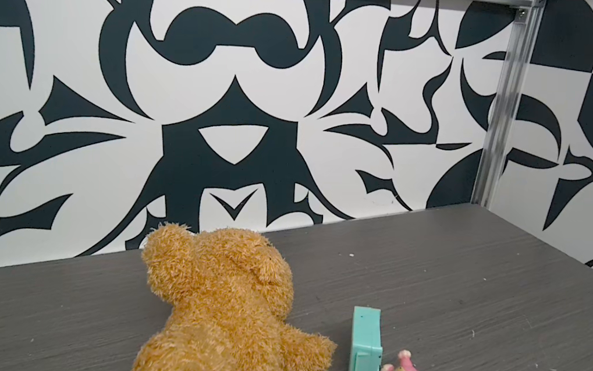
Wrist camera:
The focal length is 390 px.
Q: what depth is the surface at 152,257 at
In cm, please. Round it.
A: About 36 centimeters.
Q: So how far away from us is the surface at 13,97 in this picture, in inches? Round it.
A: About 21 inches.
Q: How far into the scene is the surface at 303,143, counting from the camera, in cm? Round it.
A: About 72 centimeters.
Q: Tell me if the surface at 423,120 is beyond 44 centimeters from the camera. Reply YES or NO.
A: YES.
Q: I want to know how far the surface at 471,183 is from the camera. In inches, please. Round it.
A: About 36 inches.
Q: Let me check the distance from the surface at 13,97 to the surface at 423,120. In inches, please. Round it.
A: About 28 inches.
